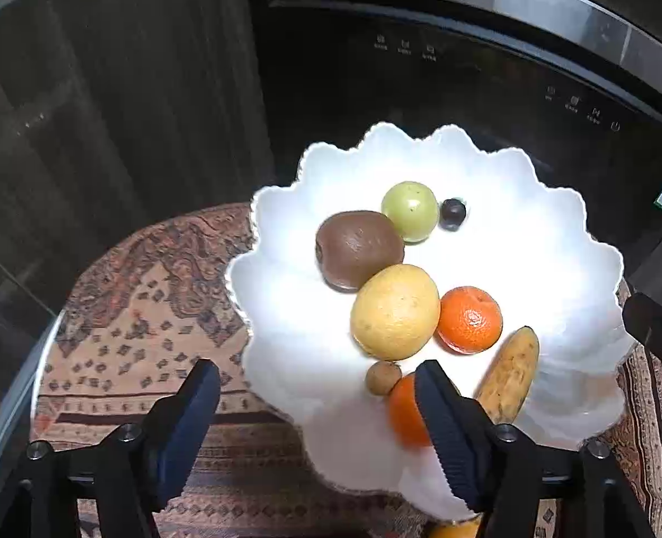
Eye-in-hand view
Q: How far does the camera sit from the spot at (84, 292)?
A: The depth is 26.4 centimeters.
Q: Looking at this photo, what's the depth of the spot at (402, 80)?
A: 34.7 centimeters.
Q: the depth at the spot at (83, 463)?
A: It's 5.8 centimeters away.
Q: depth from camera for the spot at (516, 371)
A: Maybe 19.3 centimeters.
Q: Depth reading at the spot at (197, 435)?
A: That's 8.2 centimeters.
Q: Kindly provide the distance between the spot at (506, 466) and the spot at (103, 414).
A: About 26.5 centimeters, straight-line.
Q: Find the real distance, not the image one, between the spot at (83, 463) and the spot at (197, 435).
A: Somewhere around 3.4 centimeters.
